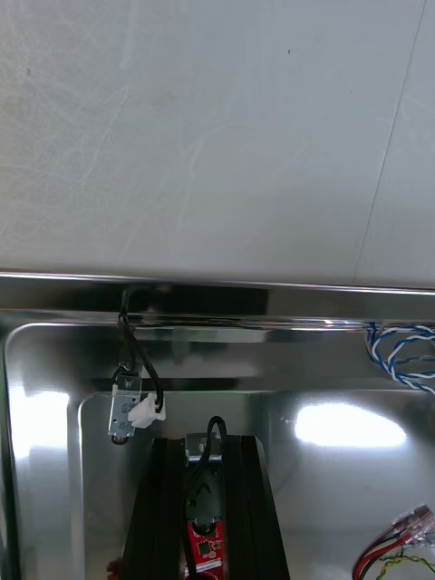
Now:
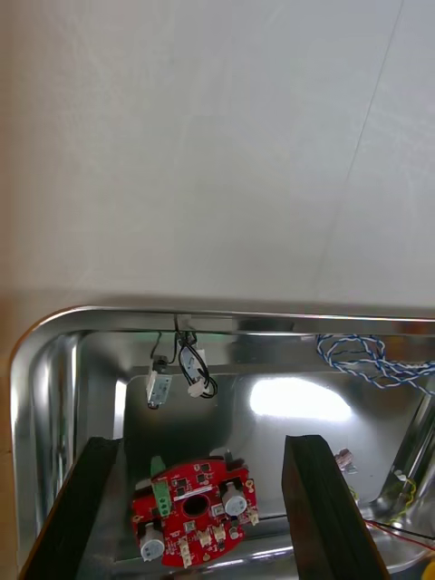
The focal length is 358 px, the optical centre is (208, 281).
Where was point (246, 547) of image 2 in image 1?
out of view
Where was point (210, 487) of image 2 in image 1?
[219, 562]
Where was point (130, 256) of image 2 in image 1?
[66, 206]
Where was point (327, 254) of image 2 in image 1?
[380, 199]
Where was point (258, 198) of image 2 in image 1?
[262, 105]
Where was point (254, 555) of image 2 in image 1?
out of view
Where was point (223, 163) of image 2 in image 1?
[200, 48]
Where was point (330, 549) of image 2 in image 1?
on the gripper
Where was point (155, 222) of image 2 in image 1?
[100, 149]
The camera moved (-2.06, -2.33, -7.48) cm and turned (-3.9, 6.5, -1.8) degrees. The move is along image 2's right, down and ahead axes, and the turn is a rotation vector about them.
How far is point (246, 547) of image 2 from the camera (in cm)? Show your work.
Match in image 1: out of view, so can't triangulate
Depth ≈ 30.1 cm
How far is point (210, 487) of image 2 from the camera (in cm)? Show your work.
Match in image 1: (219, 562)
Lens distortion: too large to triangulate
Depth ≈ 25.6 cm
